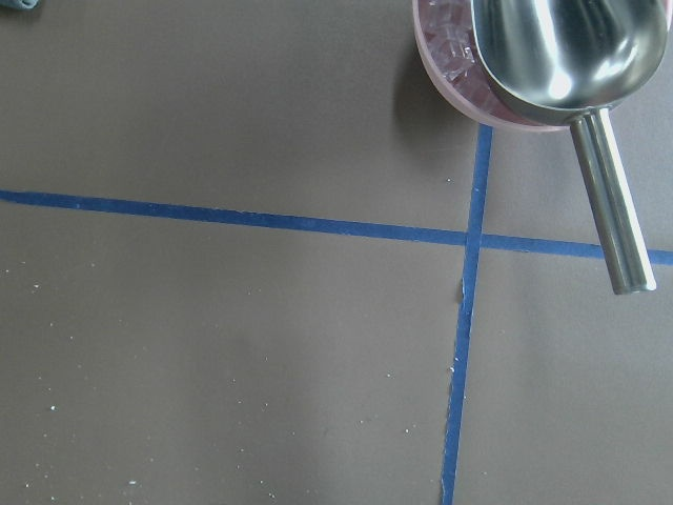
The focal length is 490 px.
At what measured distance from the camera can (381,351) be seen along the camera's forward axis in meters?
0.354

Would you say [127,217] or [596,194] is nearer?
[596,194]

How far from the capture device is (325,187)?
351mm

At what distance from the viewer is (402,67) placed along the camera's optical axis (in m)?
0.348

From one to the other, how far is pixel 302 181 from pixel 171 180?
0.310 feet

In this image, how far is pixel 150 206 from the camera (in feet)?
1.157

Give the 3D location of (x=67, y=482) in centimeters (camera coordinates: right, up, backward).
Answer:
(-20.0, -17.2, -35.9)

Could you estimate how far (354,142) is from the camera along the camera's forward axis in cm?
35.0

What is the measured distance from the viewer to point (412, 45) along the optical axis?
1.142 feet

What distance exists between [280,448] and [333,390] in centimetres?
5.8

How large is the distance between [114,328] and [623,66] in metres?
0.366

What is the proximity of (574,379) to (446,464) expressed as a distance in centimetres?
11.2

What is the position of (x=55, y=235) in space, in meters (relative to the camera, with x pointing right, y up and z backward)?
(-0.206, 0.012, -0.354)

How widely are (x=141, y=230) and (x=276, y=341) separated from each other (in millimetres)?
126

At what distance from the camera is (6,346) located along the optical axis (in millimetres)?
356

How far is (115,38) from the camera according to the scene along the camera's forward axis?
1.146 feet

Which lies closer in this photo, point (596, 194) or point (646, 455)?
point (596, 194)

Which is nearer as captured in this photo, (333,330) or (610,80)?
(610,80)

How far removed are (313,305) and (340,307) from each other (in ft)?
0.063

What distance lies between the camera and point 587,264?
1.153 ft

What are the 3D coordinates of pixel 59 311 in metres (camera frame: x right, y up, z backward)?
(-0.204, -0.045, -0.355)
